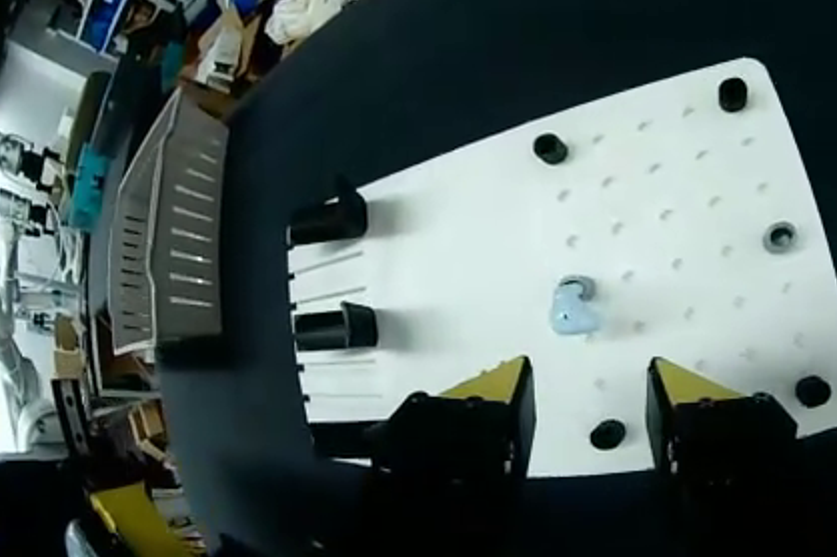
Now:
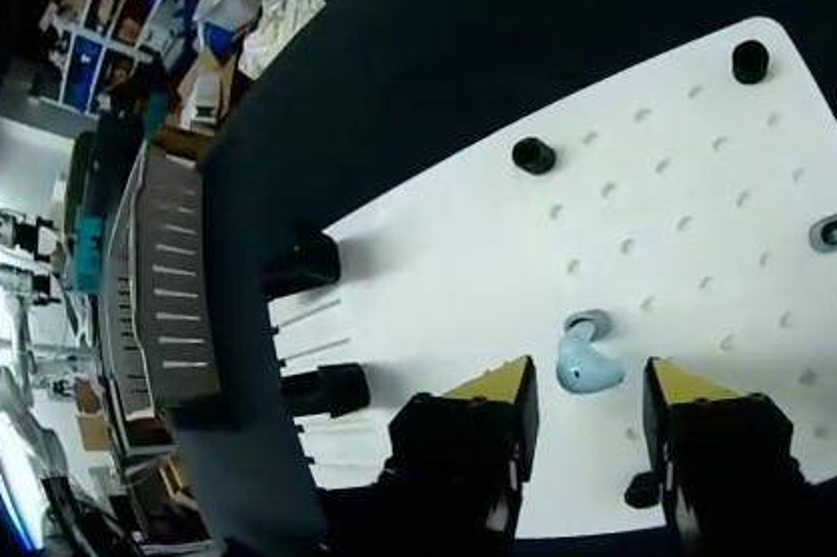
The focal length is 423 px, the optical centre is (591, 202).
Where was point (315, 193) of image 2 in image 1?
[345, 157]
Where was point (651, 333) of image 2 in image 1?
[628, 299]
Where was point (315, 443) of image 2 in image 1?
[314, 381]
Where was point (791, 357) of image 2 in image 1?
[739, 334]
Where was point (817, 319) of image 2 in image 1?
[764, 305]
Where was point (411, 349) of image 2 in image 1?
[421, 301]
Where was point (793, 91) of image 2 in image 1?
[766, 121]
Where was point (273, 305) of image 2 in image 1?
[294, 252]
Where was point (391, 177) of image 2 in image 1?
[422, 151]
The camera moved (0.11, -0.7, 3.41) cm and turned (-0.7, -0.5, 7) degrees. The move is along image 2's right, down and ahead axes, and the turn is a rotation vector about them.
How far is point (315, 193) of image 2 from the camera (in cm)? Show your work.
Match in image 1: (345, 157)
Lens distortion: too large to triangulate
Estimated depth ≈ 20.5 cm
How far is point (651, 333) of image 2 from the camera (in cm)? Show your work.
Match in image 1: (628, 299)
Lens distortion: small
Corrected for the turn = (628, 299) rotated by (0.7, 0.5, -7) degrees = (643, 288)
Parallax in y = 288 − 333 = -45 px
Pixels from centre = 288 − 202 = 86 px
Depth = (focal length × move down − pixels from centre × move ahead) / parallax = (423 × (-0.7) − 86 × 3.41) / (-45) = (-296.1 − 293.26) / (-45) = -589.36 / (-45) = 13.1 cm
